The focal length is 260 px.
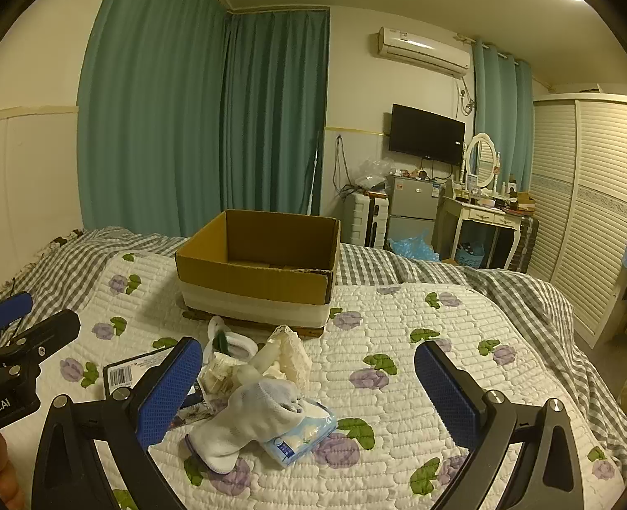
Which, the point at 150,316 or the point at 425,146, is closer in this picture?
the point at 150,316

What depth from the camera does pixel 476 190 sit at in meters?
1.952

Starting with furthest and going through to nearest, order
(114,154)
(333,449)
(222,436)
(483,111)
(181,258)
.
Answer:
(483,111) > (114,154) > (181,258) > (333,449) > (222,436)

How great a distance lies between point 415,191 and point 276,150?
1.242 m

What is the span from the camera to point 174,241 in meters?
0.587

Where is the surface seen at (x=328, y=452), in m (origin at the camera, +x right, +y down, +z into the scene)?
(0.016, 0.192, 0.195)

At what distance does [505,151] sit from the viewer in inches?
73.51

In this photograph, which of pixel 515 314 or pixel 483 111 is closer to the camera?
pixel 515 314

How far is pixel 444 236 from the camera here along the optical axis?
2096 millimetres

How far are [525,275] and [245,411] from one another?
1.845 ft

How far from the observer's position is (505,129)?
178.8cm

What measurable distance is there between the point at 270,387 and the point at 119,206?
1222 mm

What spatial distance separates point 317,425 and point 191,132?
74.28 inches

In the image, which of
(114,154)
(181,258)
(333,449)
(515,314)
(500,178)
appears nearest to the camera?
(333,449)

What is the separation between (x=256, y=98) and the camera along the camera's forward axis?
196.3cm

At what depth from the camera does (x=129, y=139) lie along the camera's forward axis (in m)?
0.906

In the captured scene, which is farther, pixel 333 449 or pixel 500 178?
pixel 500 178

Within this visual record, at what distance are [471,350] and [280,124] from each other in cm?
222.7

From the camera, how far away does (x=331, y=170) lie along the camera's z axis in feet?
7.069

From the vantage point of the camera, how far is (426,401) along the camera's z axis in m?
0.241

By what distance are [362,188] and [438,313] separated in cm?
159.4

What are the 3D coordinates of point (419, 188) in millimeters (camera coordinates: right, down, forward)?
(811, -518, 1796)

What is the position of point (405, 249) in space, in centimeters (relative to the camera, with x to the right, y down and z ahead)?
(61.2, -3.8, 162.8)
